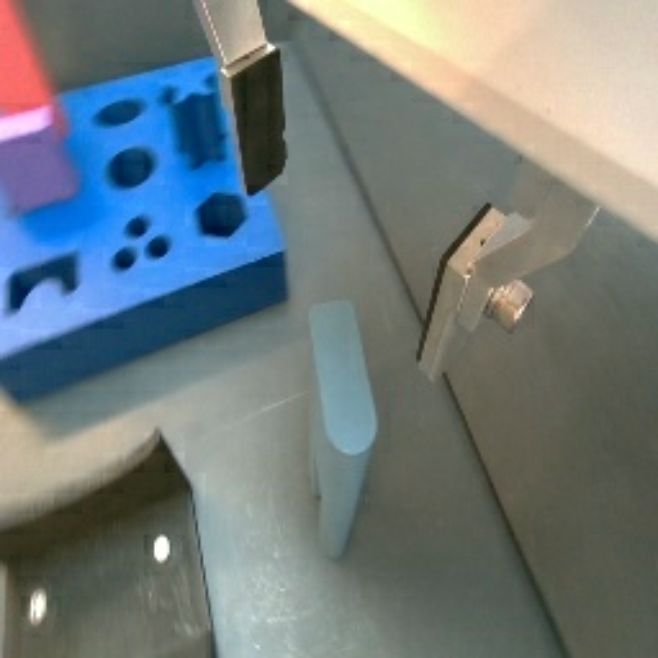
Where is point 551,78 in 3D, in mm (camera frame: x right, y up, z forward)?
(38, 31, 65)

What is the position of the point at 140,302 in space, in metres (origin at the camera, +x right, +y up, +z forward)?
(-0.134, 0.015, 0.296)

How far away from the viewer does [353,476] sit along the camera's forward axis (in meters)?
0.165

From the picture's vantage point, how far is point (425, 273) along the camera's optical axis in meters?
0.350

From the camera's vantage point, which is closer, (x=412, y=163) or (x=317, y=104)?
(x=412, y=163)

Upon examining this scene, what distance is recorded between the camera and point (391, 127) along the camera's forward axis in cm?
39.9

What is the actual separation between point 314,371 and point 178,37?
0.469 metres

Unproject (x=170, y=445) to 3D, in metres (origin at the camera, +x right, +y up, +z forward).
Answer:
(-0.114, -0.067, 0.303)

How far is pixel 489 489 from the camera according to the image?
11.57 inches

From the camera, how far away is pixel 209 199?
34.6 cm

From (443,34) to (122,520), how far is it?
11.35 inches

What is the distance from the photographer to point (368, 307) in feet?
1.183

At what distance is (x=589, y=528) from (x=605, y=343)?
8.7 centimetres

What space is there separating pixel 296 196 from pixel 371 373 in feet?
0.559

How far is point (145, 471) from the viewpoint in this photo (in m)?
0.241

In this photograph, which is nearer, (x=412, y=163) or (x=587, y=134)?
(x=587, y=134)

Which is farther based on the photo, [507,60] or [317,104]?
[317,104]

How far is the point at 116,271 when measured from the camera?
313mm

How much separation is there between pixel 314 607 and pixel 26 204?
32.8 cm

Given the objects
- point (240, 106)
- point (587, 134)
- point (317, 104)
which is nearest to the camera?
point (587, 134)

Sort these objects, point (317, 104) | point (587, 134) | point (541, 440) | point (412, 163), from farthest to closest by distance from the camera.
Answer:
1. point (317, 104)
2. point (412, 163)
3. point (541, 440)
4. point (587, 134)

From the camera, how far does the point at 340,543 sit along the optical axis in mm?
248

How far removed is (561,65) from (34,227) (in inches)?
14.95
